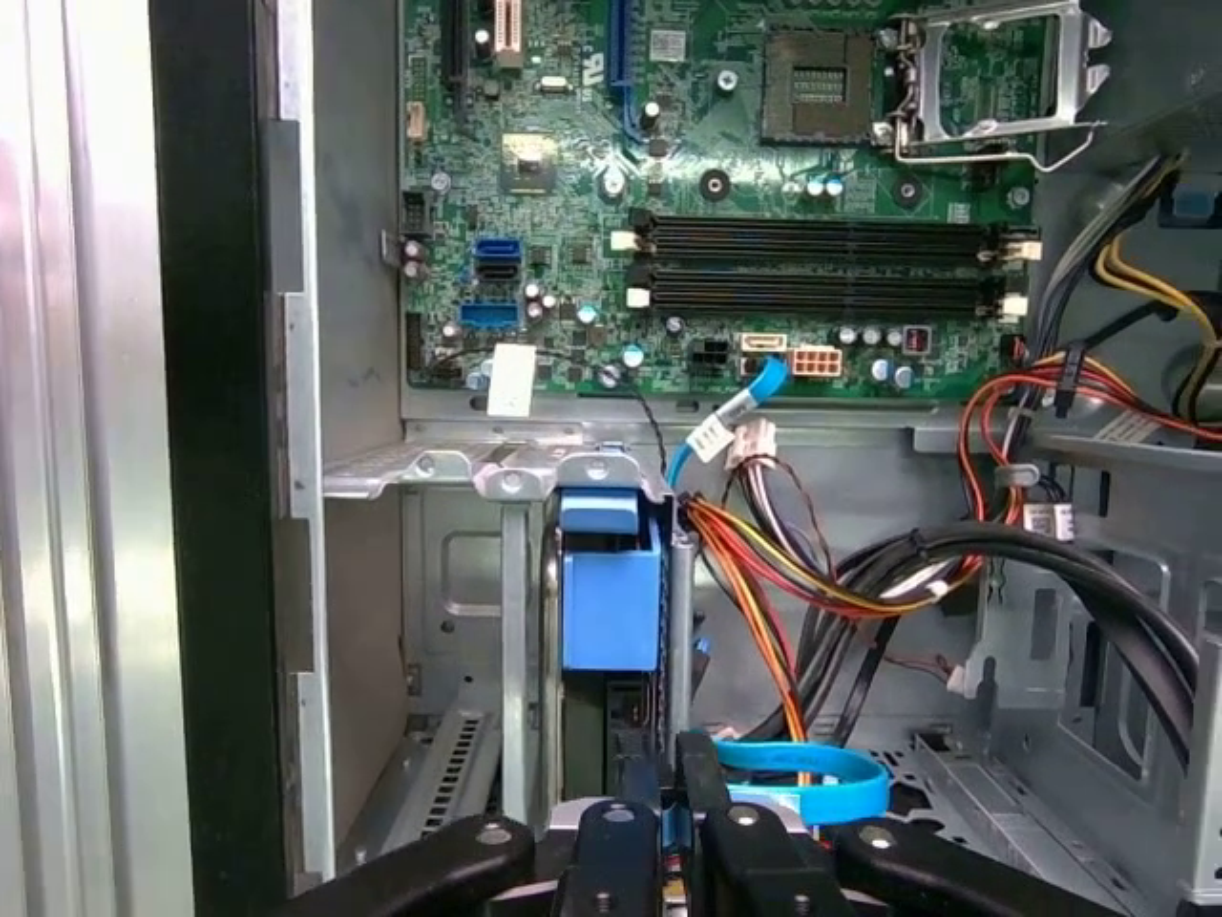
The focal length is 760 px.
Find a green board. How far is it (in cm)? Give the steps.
Location: (554, 205)
Endpoints: (406, 192), (1029, 202)
Apparent span = sqrt((1029 - 406)^2 + (202 - 192)^2) = 623 px
True span: about 23.7 cm
Depth = focal length * true span / apparent span = 760 * 23.7 / 623 = 28.9 cm
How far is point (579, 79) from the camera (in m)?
0.284
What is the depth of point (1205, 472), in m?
0.206
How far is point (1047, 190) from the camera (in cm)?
30.0
